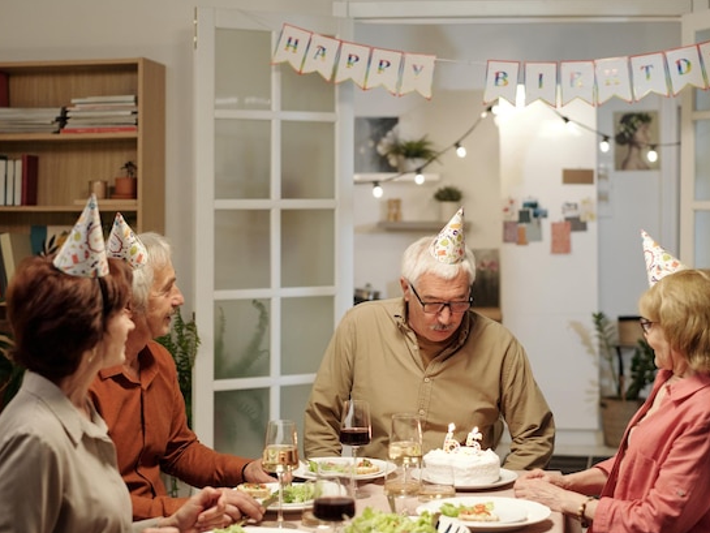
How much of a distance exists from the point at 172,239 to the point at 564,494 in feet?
8.83

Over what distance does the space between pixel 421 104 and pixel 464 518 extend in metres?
5.71

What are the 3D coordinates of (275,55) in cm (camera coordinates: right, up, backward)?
(-34, 89, -449)

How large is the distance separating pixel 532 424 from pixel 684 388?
2.53 feet

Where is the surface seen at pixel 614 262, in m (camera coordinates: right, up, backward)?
(1.81, 0.03, -7.35)

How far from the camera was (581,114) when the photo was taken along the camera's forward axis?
23.4 feet

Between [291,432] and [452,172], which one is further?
[452,172]

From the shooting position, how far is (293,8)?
4767 millimetres

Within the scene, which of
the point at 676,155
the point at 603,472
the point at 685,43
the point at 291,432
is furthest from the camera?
the point at 676,155

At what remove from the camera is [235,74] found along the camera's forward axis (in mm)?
4549

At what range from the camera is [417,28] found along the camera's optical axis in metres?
7.56

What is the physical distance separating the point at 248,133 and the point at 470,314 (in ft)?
5.42

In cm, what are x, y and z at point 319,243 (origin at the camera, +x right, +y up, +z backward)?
(-16, 10, -469)

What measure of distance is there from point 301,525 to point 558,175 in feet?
17.2

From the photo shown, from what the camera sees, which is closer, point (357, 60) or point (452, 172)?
point (357, 60)

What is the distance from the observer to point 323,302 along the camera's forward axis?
470 cm

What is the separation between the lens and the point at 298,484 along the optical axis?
2.58m

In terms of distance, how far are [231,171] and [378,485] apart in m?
2.15

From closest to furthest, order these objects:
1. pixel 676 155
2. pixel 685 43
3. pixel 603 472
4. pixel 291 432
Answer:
pixel 291 432 → pixel 603 472 → pixel 685 43 → pixel 676 155

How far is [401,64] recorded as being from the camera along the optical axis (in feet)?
14.7

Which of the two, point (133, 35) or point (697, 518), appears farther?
point (133, 35)

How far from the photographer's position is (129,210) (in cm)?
464

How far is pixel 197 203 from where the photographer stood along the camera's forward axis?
4454 mm
